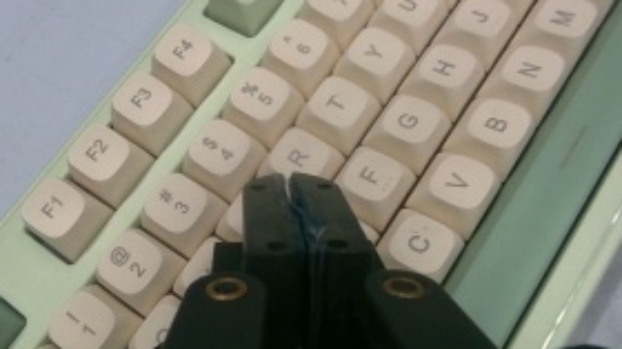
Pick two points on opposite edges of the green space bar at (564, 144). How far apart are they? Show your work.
Actual size ≈ 1.7 cm
Endpoints: (541, 131), (604, 168)
Size in pixels = √((604 - 541)² + (168 - 131)²) = 73 px
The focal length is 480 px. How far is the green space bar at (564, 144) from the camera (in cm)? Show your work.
Distance from the camera = focal length × actual size / size in pixels = 480 × 1.7 / 73 = 11.2 cm
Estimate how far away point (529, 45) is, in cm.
13.0
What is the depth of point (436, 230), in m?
0.114
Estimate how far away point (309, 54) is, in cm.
13.3
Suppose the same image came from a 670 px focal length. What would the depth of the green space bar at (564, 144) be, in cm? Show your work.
Distance from the camera = focal length × actual size / size in pixels = 670 × 1.7 / 73 = 15.6 cm
